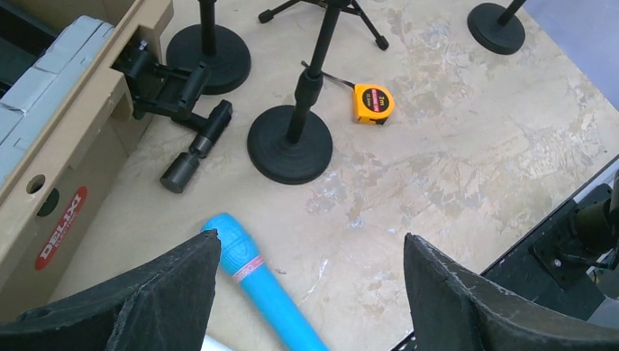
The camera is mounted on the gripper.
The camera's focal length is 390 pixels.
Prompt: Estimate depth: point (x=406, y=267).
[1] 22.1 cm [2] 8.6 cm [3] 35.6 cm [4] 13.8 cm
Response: [4]

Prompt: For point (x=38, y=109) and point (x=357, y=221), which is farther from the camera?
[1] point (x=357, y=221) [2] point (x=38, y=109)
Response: [1]

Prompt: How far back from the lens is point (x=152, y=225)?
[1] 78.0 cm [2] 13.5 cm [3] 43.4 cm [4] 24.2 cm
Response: [3]

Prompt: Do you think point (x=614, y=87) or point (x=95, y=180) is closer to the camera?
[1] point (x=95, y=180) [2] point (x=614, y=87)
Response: [1]

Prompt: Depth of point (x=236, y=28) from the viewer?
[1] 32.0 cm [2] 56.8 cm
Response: [2]

